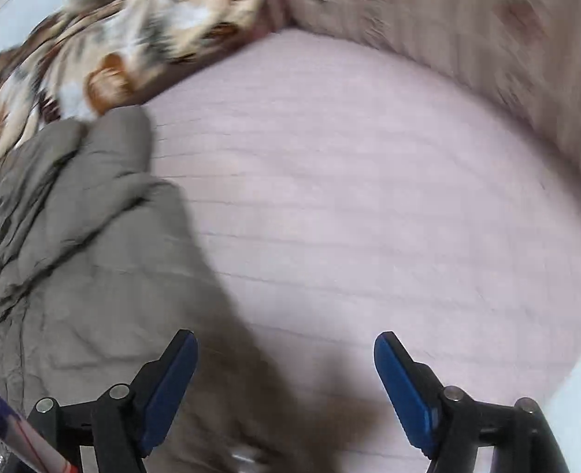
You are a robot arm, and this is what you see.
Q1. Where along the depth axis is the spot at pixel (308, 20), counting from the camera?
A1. The camera is 46.8 cm from the spot at pixel (308, 20).

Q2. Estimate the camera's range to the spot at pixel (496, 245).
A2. The spot at pixel (496, 245) sits about 18.8 cm away.

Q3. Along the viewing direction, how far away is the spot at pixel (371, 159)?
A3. 26.2 cm.

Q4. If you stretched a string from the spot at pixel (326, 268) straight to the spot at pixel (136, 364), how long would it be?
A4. Close to 15.9 cm.

